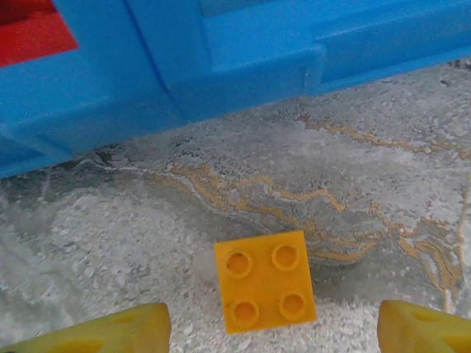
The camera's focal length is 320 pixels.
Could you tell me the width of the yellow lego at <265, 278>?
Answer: 3.1 cm
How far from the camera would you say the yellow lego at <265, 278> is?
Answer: 10.9 cm
